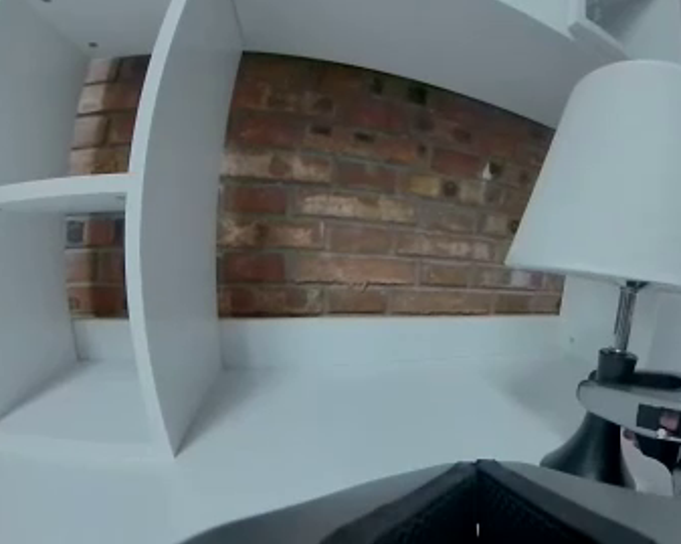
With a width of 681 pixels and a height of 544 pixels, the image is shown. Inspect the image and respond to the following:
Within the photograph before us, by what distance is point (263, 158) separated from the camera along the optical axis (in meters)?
0.545

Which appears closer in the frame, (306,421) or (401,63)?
(306,421)

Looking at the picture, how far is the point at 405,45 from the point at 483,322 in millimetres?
489

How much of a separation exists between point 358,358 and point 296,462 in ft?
0.817

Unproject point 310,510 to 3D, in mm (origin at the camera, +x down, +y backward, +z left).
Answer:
(64, -74, 13)

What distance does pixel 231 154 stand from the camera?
0.540m

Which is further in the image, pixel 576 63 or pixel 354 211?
pixel 354 211

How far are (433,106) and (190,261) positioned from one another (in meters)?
0.492

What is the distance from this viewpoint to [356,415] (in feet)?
1.187

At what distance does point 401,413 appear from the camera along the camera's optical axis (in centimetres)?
36.1

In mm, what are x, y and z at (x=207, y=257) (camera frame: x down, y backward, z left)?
(-20, -439, 182)

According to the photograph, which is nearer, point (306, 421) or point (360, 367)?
point (306, 421)

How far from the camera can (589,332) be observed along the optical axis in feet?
1.538

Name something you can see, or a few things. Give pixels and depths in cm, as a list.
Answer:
- lamp (635, 176): 11.3 cm

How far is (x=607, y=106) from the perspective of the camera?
13.3 cm

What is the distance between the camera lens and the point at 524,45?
0.306 meters

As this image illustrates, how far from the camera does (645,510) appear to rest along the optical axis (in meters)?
0.035

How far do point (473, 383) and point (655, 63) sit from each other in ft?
1.505
